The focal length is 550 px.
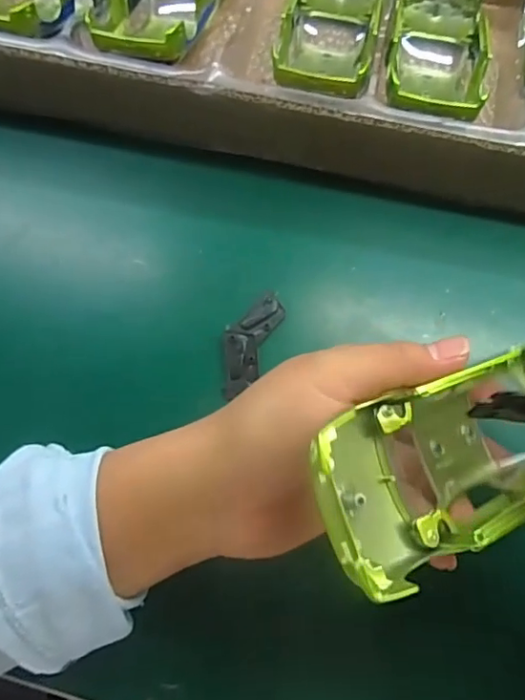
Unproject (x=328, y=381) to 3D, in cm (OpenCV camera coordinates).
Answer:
(2.3, 1.0, 18.5)

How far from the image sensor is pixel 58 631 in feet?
0.65

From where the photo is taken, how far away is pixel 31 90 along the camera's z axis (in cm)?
30.4

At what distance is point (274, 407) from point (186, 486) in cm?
4.1

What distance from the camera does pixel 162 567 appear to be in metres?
0.21

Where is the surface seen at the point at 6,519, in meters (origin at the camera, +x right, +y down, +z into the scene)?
(-0.086, 0.056, 0.198)

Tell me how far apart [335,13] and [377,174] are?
124mm

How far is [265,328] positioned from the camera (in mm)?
283

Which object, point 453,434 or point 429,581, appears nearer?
point 453,434

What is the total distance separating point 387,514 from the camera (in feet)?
0.62

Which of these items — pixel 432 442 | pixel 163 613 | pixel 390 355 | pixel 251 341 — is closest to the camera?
pixel 390 355

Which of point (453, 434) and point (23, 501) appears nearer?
point (23, 501)

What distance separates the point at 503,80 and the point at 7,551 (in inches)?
13.57

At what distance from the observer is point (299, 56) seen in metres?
0.32

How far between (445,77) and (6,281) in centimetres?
28.2

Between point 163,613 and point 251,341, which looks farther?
point 163,613

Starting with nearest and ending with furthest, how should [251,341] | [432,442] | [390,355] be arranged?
[390,355], [432,442], [251,341]

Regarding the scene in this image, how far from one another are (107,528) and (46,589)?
0.97 inches

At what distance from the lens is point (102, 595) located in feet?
0.65

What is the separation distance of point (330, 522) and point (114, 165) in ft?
0.85

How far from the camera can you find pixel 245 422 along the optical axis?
0.612ft

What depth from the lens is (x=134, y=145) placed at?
331 millimetres

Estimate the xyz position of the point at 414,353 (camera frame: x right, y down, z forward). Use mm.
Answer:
(53, 1, 188)
